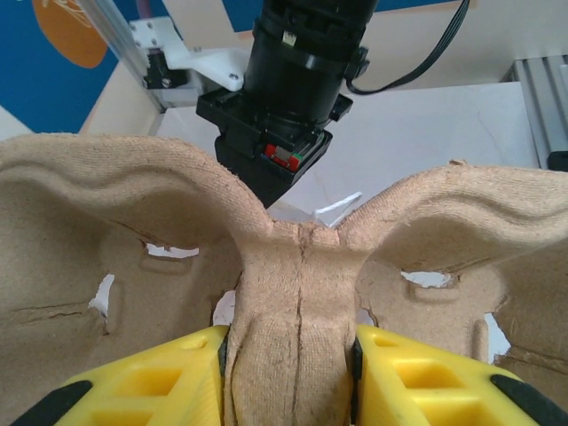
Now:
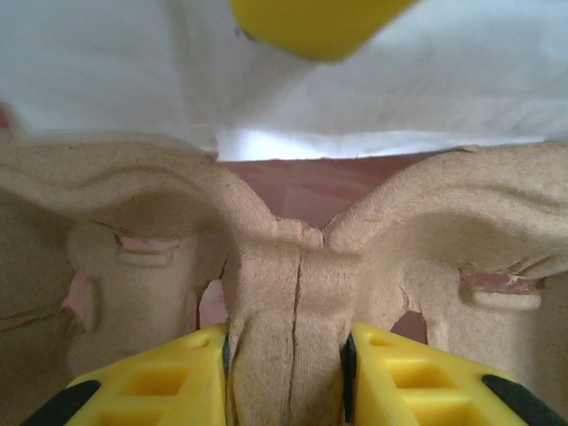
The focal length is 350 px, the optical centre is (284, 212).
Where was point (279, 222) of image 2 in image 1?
moved
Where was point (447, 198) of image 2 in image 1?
moved
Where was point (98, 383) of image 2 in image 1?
on the gripper
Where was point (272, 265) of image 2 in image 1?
moved
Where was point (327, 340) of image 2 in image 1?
moved
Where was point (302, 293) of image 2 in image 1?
moved
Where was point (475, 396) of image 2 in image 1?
on the gripper
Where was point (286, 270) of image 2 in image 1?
moved
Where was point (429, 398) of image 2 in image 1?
on the gripper
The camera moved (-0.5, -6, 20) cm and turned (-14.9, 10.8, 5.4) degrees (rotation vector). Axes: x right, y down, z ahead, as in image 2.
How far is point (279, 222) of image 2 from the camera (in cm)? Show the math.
In image 1: it moved, so can't triangulate
Depth ≈ 7.6 cm
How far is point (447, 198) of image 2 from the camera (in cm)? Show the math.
In image 1: it moved, so can't triangulate
Depth ≈ 7.8 cm
